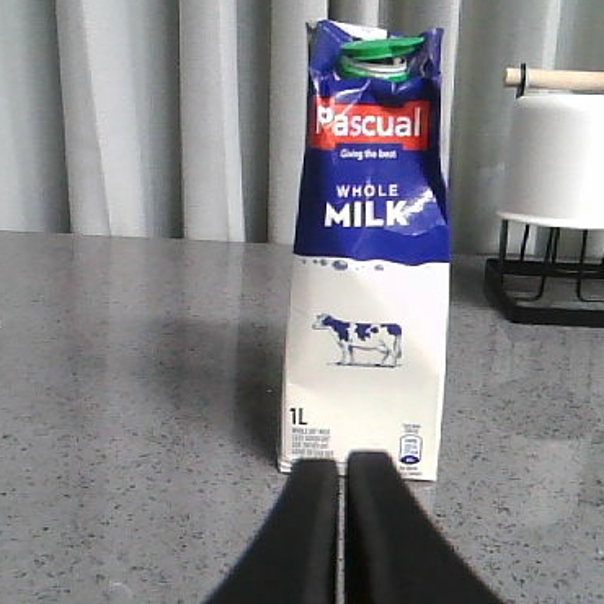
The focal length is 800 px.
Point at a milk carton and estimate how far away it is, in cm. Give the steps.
Position in the image: (369, 265)
Edges: (293, 245), (450, 255)
Apparent size = sqrt((450 - 293)^2 + (255 - 245)^2) = 157 px
Real size: about 6.5 cm
Distance = focal length * real size / apparent size = 800 * 6.5 / 157 = 33.1 cm
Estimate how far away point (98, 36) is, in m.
0.701
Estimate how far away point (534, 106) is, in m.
0.537
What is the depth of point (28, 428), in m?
0.397
